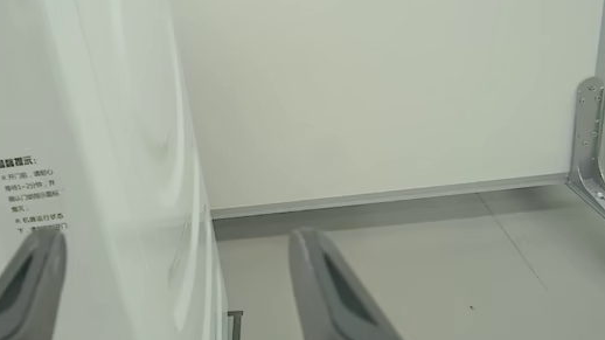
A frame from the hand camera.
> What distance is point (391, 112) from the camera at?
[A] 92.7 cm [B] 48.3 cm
A
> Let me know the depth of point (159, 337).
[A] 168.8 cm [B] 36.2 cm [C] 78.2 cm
B
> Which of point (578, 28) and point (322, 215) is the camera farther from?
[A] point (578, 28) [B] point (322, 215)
B
